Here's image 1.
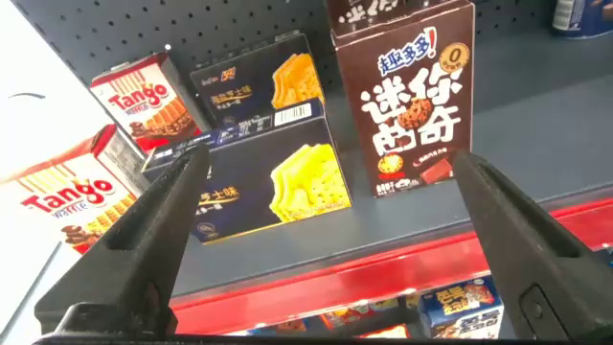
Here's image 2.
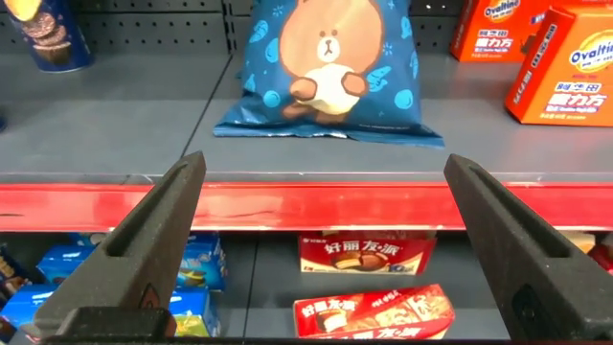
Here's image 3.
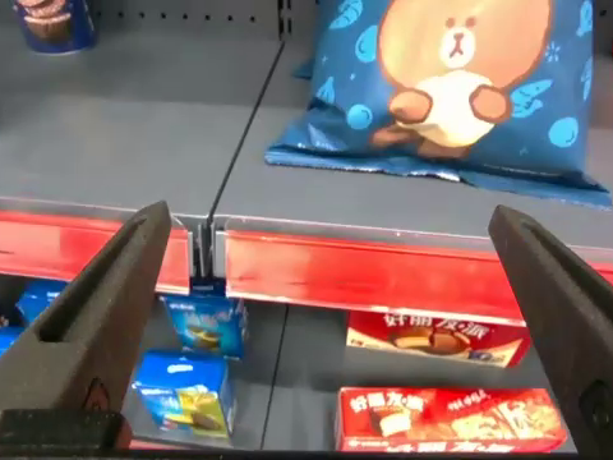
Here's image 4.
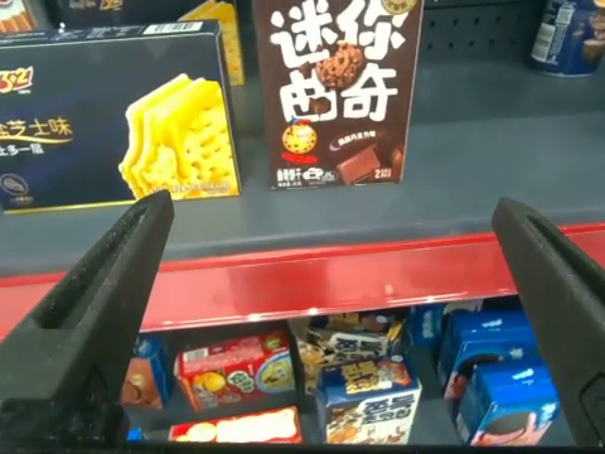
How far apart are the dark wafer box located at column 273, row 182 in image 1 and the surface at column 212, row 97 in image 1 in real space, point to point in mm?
220 millimetres

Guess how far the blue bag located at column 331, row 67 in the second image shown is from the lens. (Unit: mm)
285 millimetres

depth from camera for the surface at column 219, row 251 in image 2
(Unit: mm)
594 millimetres

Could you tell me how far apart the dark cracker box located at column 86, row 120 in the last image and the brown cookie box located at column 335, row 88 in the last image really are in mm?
145 millimetres

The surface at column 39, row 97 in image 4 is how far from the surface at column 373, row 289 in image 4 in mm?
218 millimetres

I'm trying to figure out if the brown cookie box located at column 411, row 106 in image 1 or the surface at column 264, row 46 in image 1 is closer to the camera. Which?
the brown cookie box located at column 411, row 106 in image 1

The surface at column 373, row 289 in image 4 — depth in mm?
245 millimetres

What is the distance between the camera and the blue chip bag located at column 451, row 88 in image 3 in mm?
254 millimetres

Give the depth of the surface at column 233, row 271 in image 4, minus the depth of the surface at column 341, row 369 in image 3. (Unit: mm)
-407 millimetres

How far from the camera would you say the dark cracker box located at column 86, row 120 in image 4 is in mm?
237 millimetres

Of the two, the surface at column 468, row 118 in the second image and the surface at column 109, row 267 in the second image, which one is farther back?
the surface at column 468, row 118 in the second image

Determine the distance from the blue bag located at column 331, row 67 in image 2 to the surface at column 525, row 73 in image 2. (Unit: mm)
210 millimetres

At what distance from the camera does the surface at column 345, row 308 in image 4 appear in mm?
246 millimetres

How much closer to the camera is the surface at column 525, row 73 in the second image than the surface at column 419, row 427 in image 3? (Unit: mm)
152 millimetres

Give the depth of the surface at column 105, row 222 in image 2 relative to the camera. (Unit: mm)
271 millimetres

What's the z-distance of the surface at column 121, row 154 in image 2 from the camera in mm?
295 millimetres

